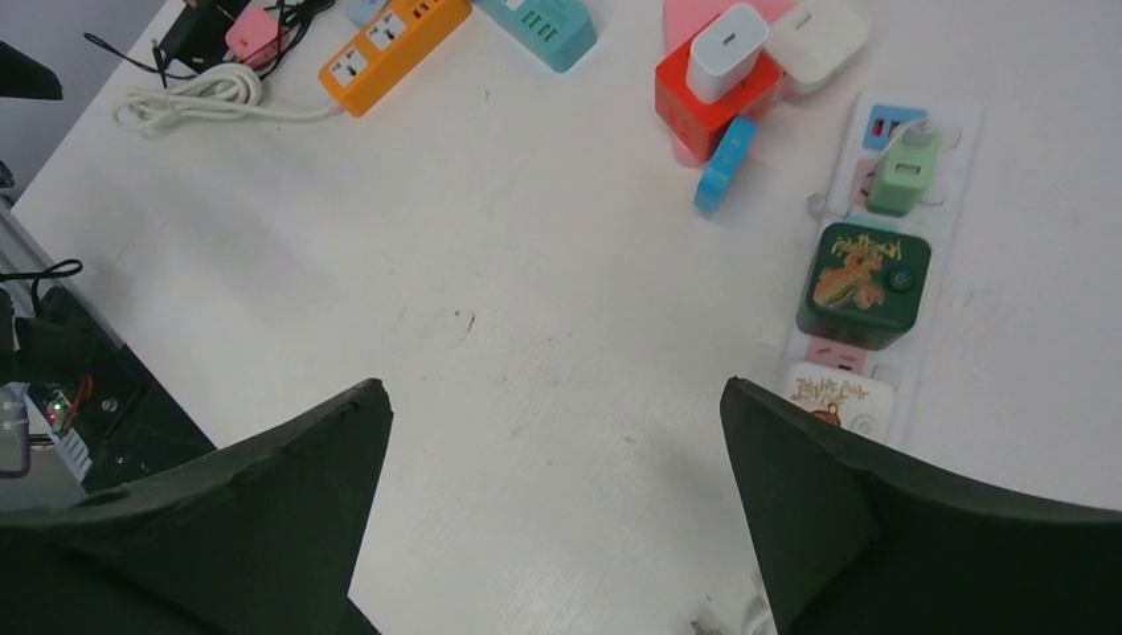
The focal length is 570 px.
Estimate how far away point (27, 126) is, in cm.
70.4
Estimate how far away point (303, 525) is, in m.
0.100
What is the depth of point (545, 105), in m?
0.503
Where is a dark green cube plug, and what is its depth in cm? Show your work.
Location: (859, 310)
Edges: (850, 343), (878, 230)
Size in the image = √((878 − 850)² + (343 − 230)²) = 116 px
Physical size ≈ 6.7 cm
Distance = focal length × physical size / size in the image = 570 × 6.7 / 116 = 32.9 cm
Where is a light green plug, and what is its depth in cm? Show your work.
Location: (901, 179)
Edges: (892, 215), (918, 121)
Size in the image = √((918 − 892)² + (215 − 121)²) = 98 px
Physical size ≈ 5.9 cm
Distance = focal length × physical size / size in the image = 570 × 5.9 / 98 = 34.3 cm
